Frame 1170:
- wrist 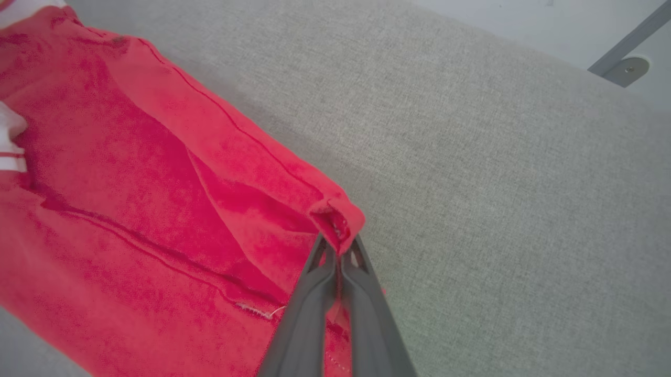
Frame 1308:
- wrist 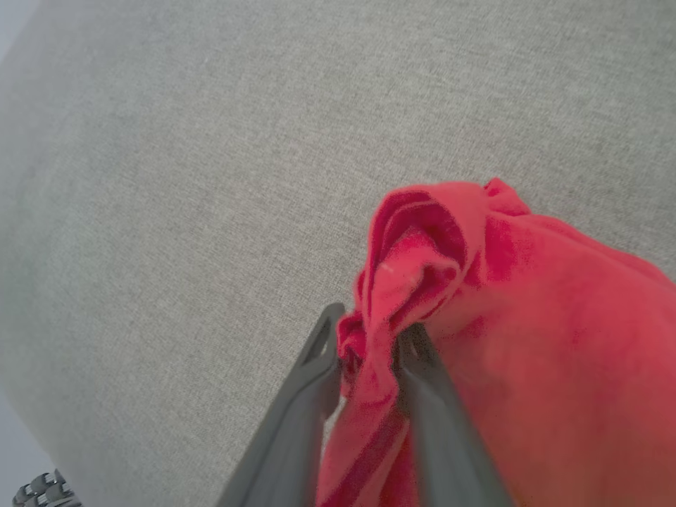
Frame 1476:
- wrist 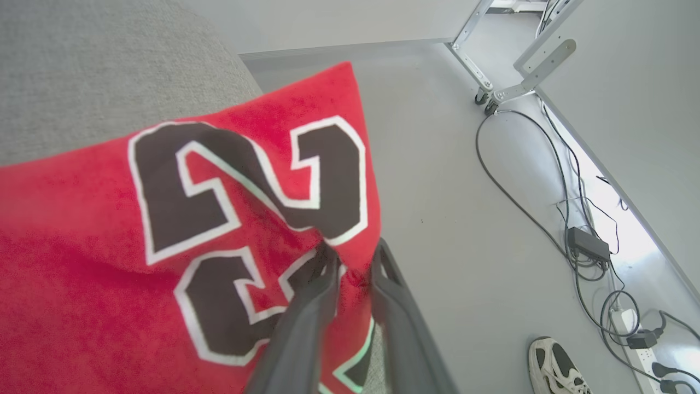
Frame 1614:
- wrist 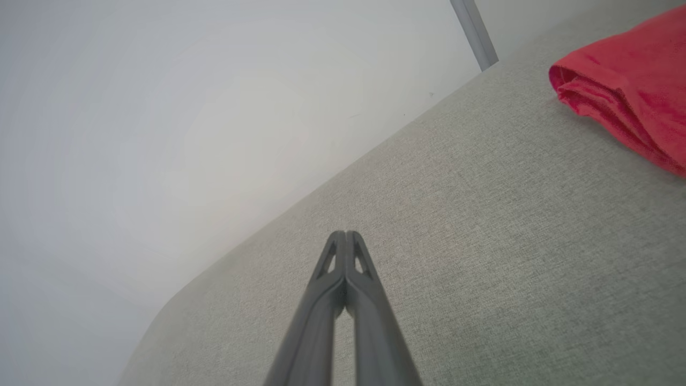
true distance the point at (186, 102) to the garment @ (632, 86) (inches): 24
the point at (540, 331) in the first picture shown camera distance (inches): 6
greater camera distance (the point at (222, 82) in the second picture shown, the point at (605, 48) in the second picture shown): point at (222, 82) in the second picture shown
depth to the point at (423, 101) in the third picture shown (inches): 22
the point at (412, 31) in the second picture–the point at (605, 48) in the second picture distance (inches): 4
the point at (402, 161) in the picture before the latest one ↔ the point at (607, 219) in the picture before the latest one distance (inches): 18
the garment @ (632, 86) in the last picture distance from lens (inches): 6
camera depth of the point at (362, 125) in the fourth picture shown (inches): 22
